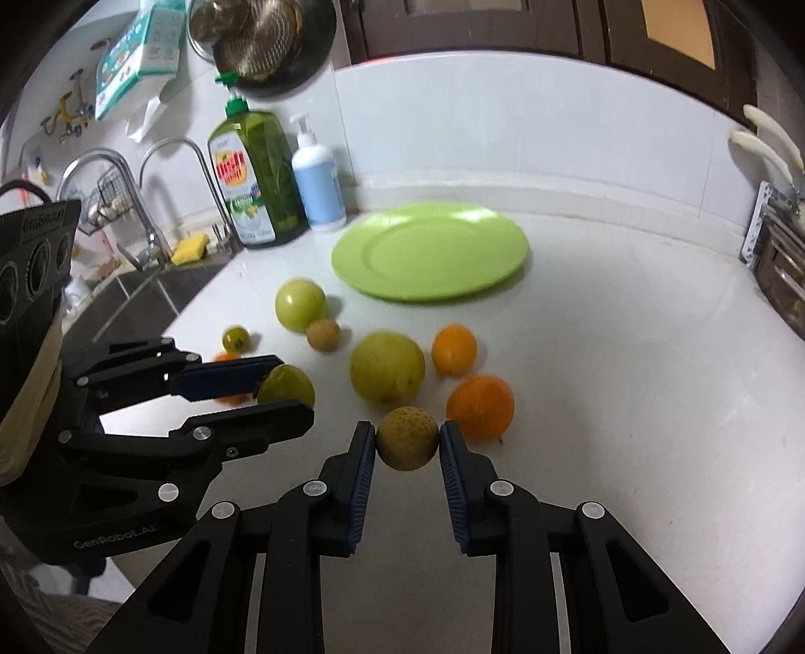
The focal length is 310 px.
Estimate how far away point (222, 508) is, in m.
0.06
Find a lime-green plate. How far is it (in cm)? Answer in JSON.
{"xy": [426, 250], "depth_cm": 34.6}
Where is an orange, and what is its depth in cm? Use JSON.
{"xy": [482, 405], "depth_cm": 16.3}
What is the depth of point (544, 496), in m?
0.15
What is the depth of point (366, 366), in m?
0.18
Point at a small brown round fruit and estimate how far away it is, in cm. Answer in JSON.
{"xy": [406, 432], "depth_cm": 11.5}
